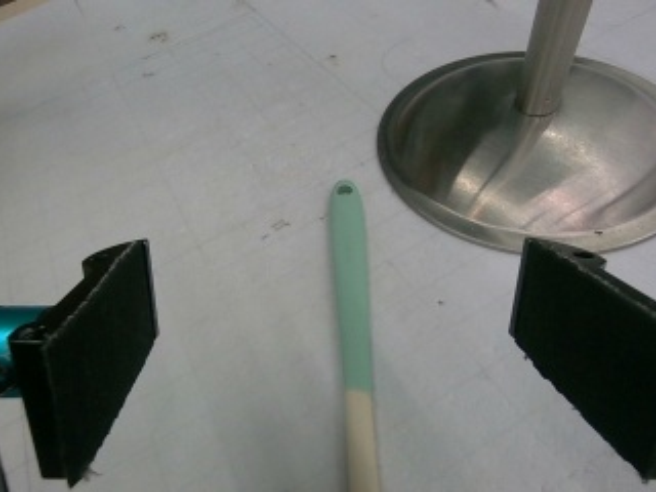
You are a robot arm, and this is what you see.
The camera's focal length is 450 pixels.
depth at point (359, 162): 9 inches
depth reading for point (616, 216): 8 inches
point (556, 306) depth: 4 inches
